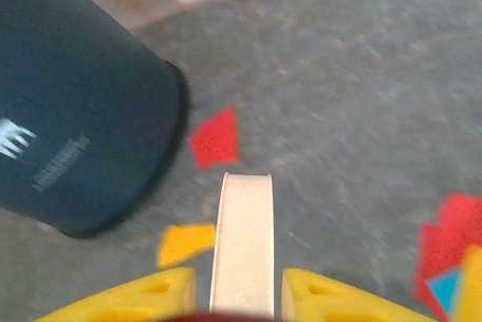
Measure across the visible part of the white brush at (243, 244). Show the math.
Physical size: about 2.1 cm
Endpoints: (214, 243), (273, 246)
Size in the image = sqrt((273 - 214)^2 + (246 - 243)^2) = 59 px
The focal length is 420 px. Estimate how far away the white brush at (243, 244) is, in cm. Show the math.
Depth = focal length * physical size / size in the image = 420 * 2.1 / 59 = 14.9 cm
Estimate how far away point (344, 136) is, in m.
0.33
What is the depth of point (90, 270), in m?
0.42
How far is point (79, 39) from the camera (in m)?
0.35
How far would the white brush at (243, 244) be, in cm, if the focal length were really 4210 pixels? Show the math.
Depth = focal length * physical size / size in the image = 4210 * 2.1 / 59 = 149.8 cm
